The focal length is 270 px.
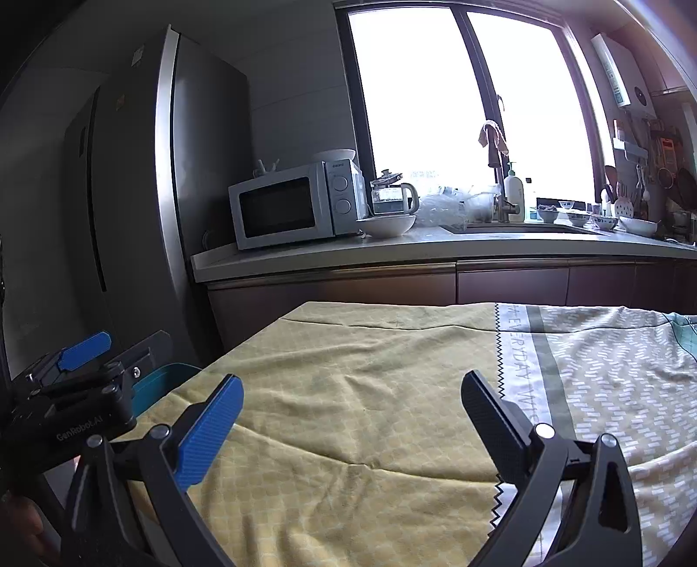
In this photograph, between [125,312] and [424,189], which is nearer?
[125,312]

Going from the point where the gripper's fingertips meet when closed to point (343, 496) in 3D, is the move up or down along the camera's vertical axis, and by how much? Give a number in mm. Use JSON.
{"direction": "down", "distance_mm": 96}

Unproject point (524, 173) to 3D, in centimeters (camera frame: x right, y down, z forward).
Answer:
(79.0, -58.6, 92.5)

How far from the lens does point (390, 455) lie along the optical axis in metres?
0.179

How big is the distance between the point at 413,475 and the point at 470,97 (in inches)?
58.81

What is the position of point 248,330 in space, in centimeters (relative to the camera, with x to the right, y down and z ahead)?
(-30.9, 8.3, 75.9)

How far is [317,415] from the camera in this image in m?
0.230

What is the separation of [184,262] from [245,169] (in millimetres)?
576

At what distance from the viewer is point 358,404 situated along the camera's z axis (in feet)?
0.792

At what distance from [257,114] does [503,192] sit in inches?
46.89

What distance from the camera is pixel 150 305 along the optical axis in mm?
696

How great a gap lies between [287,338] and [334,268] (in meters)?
0.298

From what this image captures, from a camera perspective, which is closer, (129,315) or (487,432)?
(487,432)

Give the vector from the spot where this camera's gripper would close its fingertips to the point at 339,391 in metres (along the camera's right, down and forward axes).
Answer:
(-0.013, 0.054, 0.133)

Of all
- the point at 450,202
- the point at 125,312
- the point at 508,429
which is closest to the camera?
the point at 508,429

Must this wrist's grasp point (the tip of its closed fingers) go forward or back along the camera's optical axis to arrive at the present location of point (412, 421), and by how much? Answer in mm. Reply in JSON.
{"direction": "forward", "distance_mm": 81}

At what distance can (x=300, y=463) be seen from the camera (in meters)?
0.178

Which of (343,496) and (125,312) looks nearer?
(343,496)

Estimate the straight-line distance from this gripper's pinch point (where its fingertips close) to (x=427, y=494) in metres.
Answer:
0.105

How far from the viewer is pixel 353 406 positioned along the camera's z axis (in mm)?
238

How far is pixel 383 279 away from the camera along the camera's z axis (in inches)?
24.92

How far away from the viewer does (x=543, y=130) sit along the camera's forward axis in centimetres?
92.4

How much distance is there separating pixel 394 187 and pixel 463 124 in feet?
1.796

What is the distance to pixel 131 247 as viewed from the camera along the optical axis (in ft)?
2.084

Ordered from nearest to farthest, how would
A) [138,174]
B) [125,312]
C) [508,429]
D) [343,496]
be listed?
[508,429]
[343,496]
[138,174]
[125,312]

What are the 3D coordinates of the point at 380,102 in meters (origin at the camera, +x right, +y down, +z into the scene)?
(0.143, -0.994, 1.050)

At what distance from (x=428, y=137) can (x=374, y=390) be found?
125.1 cm
